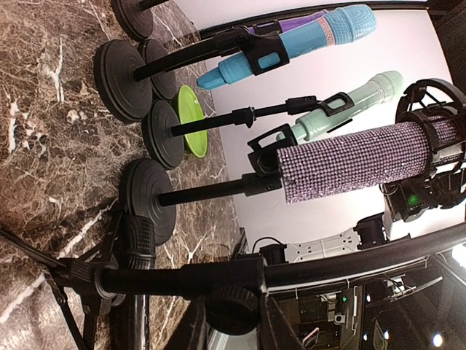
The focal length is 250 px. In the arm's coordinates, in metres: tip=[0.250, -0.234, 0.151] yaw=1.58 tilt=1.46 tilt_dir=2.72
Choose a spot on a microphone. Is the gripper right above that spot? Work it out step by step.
Microphone: pixel (345, 25)
Going straight down, the gripper lands at: (31, 292)
Gap right in the image ≈ -0.008 m, after correcting for the viewing angle (in raw pixels, the point is right of the landing spot)
Gap up in the image ≈ 0.252 m
Image right, in the arm's axes = (cos(yaw), sin(yaw)) = (cos(1.58), sin(1.58)) = (-0.009, 1.000)
Image up, in the arm's axes = (-sin(yaw), cos(yaw)) = (-1.000, -0.009)
Move = gap right × image right + gap up × image up = -0.008 × (-0.009, 1.000) + 0.252 × (-1.000, -0.009) = (-0.252, -0.010) m
Target = tip + move = (0.250, -0.234) + (-0.252, -0.010) = (-0.002, -0.244) m
Length of the move = √((-0.252)² + (-0.010)²) = 0.252 m
Lined up (within 0.02 m)? 0.252 ≥ 0.02, so no
